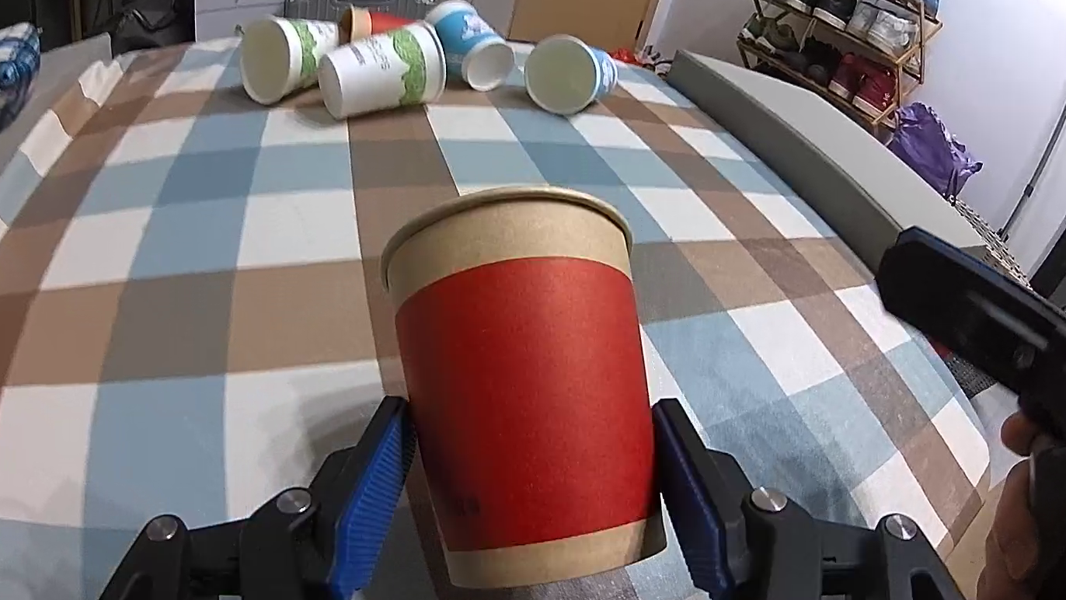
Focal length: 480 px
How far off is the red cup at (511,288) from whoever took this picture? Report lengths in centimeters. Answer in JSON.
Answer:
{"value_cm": 9.8}
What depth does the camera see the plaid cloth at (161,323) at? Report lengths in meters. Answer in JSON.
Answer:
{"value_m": 0.163}
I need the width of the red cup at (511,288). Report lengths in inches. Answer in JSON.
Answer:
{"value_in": 2.1}
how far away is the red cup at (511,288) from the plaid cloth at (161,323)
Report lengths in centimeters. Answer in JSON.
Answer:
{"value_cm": 17.0}
